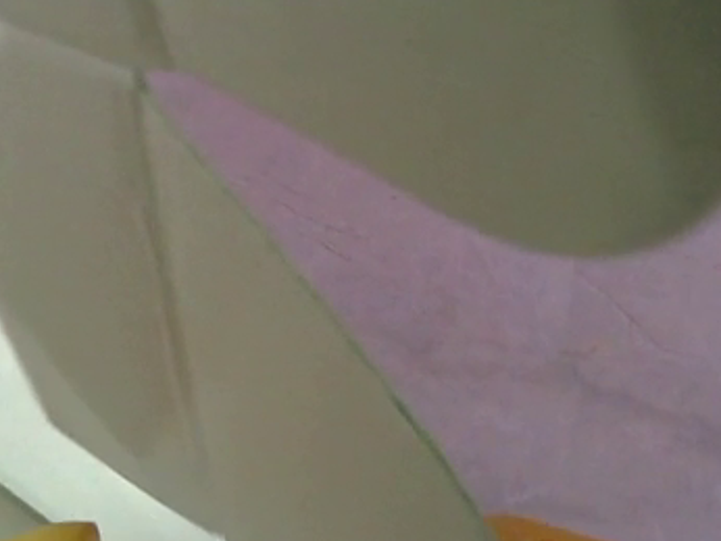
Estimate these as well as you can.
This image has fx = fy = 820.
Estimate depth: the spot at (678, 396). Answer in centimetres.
About 18.3 cm from the camera.
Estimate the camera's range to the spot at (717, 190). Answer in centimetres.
Roughly 20.8 cm from the viewpoint.
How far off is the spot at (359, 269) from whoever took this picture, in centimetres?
Looks like 20.7 cm.
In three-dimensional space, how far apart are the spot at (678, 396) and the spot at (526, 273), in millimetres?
43 mm
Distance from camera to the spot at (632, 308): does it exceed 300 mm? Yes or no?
no
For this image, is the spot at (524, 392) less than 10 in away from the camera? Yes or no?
yes
